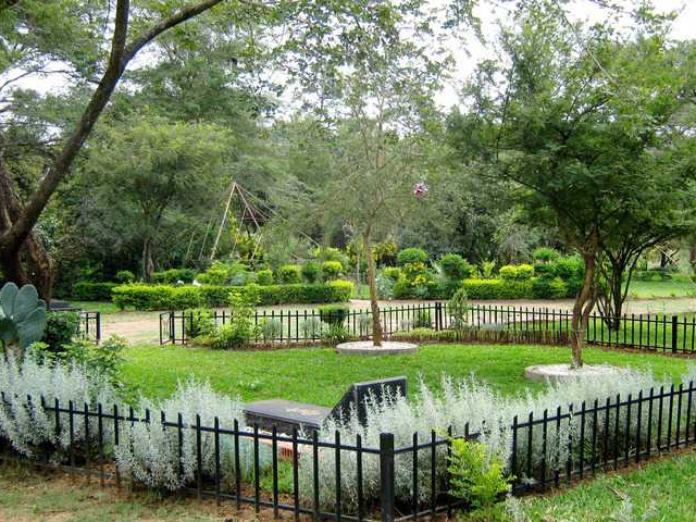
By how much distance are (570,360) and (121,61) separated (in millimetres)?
9037

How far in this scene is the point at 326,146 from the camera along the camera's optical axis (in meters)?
12.3

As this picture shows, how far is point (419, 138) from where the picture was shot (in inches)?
478

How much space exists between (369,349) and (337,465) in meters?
8.71

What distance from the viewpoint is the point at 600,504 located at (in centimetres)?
461

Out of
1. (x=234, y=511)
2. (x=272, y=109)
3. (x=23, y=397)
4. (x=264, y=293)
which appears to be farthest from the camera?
(x=264, y=293)

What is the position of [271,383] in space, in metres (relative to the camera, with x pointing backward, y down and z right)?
(-10.00, 1.88, -1.18)

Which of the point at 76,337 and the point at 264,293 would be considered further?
the point at 264,293

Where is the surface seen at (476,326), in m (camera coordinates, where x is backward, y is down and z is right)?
(-15.33, 1.55, 3.04)

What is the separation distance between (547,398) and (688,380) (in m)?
1.90

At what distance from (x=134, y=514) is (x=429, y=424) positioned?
221 cm

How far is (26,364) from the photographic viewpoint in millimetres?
6007

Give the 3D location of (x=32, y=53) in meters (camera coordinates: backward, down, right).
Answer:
(-19.62, -6.26, -9.55)

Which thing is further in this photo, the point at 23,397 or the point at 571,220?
the point at 571,220

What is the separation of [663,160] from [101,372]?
779 centimetres

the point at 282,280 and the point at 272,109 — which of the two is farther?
the point at 282,280

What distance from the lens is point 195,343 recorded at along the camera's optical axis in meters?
14.7

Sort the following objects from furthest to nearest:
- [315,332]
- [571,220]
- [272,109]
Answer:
[315,332] > [571,220] > [272,109]

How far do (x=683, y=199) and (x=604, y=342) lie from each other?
441 centimetres

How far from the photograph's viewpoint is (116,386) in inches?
273

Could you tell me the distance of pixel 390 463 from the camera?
4.06 meters

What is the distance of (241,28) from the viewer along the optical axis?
920cm

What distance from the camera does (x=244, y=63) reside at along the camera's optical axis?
8896 millimetres
